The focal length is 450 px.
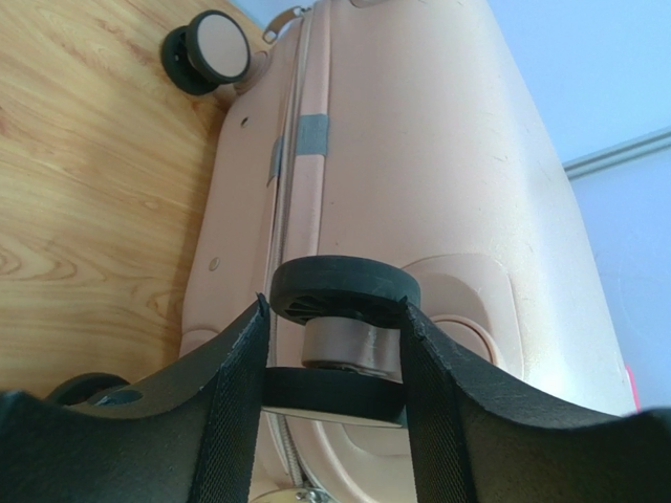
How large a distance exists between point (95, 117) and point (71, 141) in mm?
28

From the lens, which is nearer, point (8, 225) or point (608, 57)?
point (8, 225)

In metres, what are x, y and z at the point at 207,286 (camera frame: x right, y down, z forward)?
(-0.084, 0.023, 0.296)

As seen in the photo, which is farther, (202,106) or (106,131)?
(202,106)

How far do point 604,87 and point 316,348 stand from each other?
0.767 m

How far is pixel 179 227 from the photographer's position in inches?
13.23

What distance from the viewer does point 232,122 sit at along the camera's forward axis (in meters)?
0.379

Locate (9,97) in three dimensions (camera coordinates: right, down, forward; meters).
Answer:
(-0.187, -0.088, 0.260)

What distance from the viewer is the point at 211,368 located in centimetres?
9.0

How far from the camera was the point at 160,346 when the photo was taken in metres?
0.298

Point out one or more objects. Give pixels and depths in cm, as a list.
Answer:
- caster wheel (345,288): 13.0 cm

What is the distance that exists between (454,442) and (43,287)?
0.819 feet

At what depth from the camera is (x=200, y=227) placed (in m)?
0.352

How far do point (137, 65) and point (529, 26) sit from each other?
0.508 metres

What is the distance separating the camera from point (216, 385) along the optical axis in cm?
8.3

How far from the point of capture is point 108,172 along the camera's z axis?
0.299m

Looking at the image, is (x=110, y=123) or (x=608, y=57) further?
(x=608, y=57)

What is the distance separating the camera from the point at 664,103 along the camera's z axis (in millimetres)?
742
